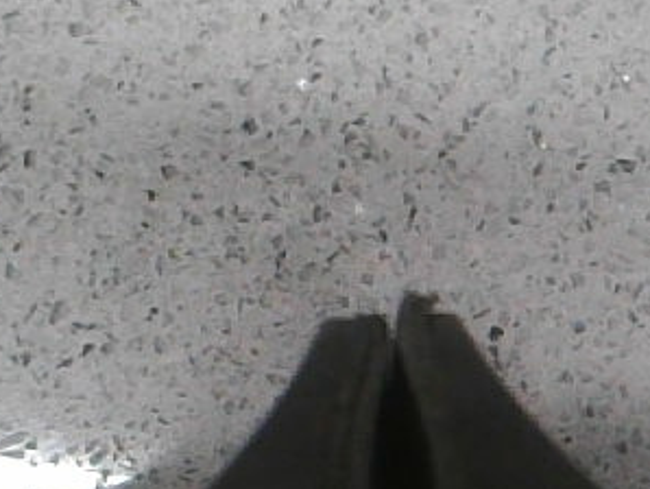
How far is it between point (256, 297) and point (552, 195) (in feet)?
0.194

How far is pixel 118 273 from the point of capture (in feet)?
0.651

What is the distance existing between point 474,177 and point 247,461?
122 millimetres

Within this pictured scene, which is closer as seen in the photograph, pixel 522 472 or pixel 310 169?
pixel 522 472

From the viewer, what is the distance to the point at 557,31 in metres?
0.206

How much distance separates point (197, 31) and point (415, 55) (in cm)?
4.2

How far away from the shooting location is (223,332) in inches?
7.78

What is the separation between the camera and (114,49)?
20.3 cm

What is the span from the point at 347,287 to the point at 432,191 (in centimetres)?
2.4

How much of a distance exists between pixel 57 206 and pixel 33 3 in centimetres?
3.9

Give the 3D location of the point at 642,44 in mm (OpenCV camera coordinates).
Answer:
(63, -39, 207)

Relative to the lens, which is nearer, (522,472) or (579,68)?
(522,472)

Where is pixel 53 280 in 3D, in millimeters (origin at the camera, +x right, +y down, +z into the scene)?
(-49, 6, 198)

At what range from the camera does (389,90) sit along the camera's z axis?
0.204 m

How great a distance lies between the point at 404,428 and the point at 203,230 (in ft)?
0.333

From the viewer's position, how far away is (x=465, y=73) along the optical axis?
0.204 m

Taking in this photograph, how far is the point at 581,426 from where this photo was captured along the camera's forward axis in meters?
0.198

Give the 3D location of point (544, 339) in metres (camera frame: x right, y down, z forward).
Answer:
(0.041, 0.018, 0.199)

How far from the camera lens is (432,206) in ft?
0.661

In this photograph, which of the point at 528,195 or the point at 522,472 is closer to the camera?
the point at 522,472

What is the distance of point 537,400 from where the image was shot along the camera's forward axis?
0.198 meters
